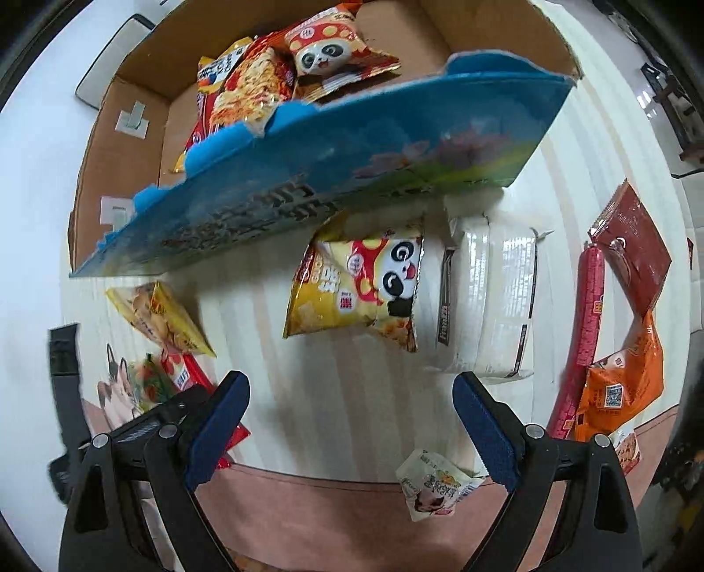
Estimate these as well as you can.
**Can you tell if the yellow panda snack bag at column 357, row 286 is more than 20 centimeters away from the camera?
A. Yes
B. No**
B

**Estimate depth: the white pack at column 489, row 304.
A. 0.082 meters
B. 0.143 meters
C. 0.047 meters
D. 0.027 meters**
B

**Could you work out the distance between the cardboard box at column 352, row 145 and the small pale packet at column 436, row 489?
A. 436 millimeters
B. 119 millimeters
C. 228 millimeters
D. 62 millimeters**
C

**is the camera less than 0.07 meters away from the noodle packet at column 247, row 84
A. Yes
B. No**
B

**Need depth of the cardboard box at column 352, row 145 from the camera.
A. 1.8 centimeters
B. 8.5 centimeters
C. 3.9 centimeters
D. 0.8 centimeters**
B

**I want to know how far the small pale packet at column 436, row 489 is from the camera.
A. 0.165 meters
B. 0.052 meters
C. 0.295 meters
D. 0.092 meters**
A

